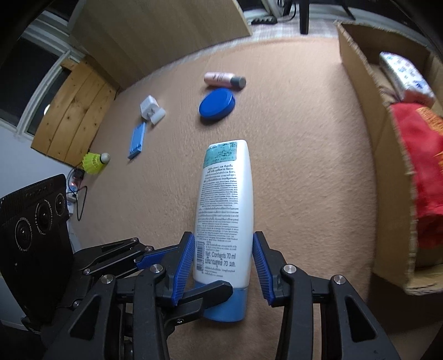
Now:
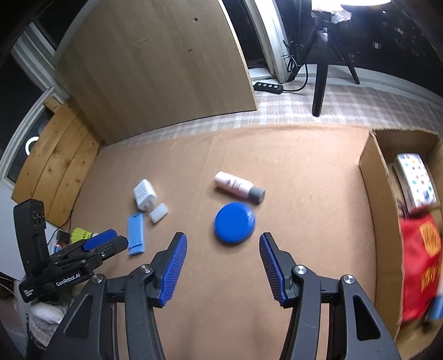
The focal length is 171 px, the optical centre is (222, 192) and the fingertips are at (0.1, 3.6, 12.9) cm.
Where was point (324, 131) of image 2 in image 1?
[308, 42]
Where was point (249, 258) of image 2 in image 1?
[226, 132]
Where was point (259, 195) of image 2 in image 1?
[239, 80]
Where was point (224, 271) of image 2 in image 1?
[204, 145]
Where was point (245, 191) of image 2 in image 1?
[227, 80]
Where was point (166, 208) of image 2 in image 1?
[164, 111]
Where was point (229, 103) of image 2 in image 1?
[226, 33]
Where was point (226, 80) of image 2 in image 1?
[220, 14]
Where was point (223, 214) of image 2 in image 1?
[207, 99]
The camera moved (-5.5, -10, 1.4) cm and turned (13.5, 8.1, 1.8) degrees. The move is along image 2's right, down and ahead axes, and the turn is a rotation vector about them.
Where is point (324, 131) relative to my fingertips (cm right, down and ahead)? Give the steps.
Same point in image 1: (308, 42)
Lens distortion: too large to triangulate
Estimated depth ≈ 21.6 cm
Right of the camera ≈ 15.5 cm
Down from the camera ≈ -9.2 cm
Offset = (right, down, depth) − fingertips = (15.5, -9.2, 21.6) − (0.1, 3.6, 12.9) = (15.4, -12.8, 8.7) cm
Would the fingertips close on that exact spot? no
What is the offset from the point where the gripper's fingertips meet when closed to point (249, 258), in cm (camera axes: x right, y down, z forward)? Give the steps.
Same point in image 1: (226, 132)
Lens distortion: too large to triangulate
Estimated depth ≈ 18.5 cm
Right of the camera ≈ 3.1 cm
Down from the camera ≈ 7.7 cm
Offset = (right, down, depth) − fingertips = (3.1, 7.7, 18.5) − (0.1, 3.6, 12.9) = (3.0, 4.1, 5.6) cm
Would the fingertips close on that exact spot? no
